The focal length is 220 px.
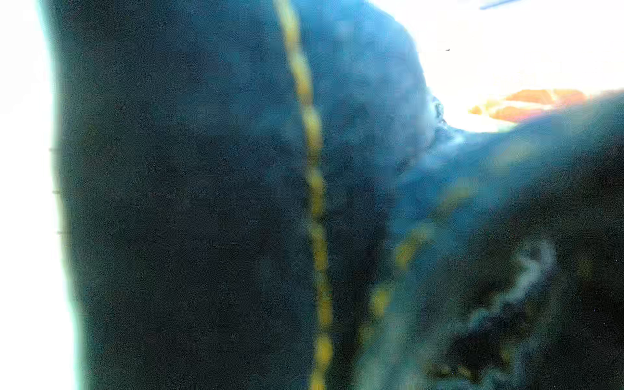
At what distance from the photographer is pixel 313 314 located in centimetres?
6.7

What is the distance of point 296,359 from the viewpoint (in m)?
0.064

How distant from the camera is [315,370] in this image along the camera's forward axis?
0.063 meters

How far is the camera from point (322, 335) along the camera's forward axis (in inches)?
2.64
